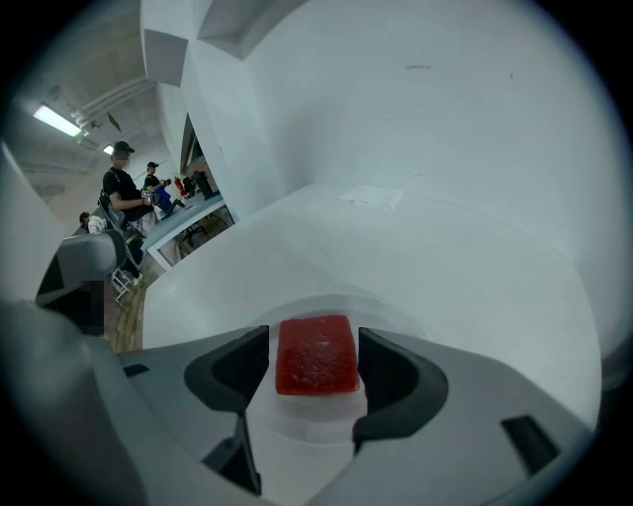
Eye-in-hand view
Farther one, the point at [259, 240] or the round white plate near [325, 306]?
The point at [259, 240] sits farther back.
Which is farther out, the point at [413, 167] or the point at [284, 161]?
The farther one is the point at [284, 161].
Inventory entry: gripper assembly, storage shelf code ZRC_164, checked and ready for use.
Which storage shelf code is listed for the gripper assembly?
The gripper assembly is listed under storage shelf code ZRC_164.
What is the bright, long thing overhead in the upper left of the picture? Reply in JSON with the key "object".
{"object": "ceiling light"}
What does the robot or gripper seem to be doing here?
It seems to be picking up or setting down a small red block on a white surface.
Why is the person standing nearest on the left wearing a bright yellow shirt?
The shirt is black, not yellow.
